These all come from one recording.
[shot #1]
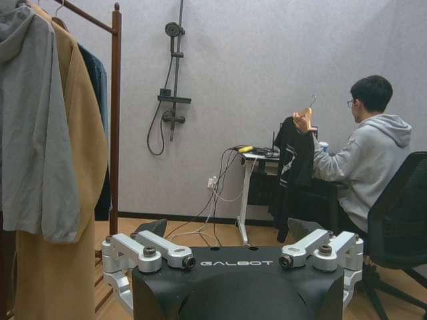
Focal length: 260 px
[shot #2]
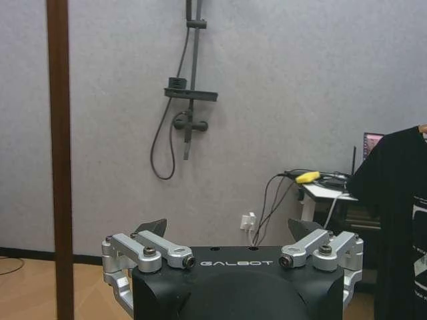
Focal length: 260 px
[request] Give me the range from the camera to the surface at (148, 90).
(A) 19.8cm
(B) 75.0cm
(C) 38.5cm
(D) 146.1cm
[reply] (D) 146.1cm
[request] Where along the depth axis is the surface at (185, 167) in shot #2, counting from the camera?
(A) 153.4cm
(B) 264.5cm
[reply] (A) 153.4cm
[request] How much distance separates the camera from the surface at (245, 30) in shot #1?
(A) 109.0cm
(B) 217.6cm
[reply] (B) 217.6cm
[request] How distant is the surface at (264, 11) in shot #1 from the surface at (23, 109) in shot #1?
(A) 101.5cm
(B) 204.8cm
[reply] (B) 204.8cm
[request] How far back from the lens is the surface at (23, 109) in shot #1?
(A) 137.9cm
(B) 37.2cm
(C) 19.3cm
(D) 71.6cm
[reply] (D) 71.6cm
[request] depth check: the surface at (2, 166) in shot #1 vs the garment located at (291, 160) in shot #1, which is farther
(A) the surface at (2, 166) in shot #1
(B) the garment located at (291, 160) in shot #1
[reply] (B) the garment located at (291, 160) in shot #1
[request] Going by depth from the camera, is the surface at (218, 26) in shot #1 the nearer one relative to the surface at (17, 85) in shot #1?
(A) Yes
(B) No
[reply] (B) No
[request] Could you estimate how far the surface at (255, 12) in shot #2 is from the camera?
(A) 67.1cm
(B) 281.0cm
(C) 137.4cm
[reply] (C) 137.4cm
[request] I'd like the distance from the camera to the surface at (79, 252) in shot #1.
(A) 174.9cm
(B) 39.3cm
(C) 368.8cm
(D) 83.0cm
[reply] (D) 83.0cm
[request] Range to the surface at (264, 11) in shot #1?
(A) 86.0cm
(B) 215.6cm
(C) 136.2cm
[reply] (B) 215.6cm
